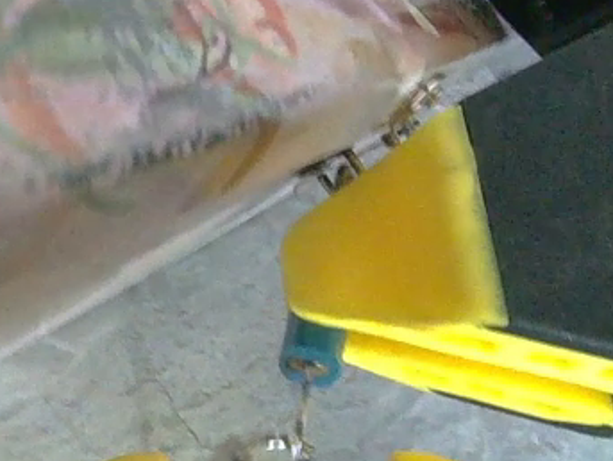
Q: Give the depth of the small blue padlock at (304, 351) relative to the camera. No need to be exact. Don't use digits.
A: twelve centimetres
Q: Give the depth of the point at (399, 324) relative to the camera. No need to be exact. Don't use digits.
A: eleven centimetres
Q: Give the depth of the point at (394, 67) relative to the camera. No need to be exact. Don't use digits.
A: eleven centimetres
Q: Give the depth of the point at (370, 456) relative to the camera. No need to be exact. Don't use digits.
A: twenty centimetres
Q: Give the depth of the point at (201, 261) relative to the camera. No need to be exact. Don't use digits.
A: nineteen centimetres
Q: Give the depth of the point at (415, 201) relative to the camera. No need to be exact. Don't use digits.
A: eleven centimetres
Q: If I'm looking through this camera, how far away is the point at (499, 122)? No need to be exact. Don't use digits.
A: eleven centimetres
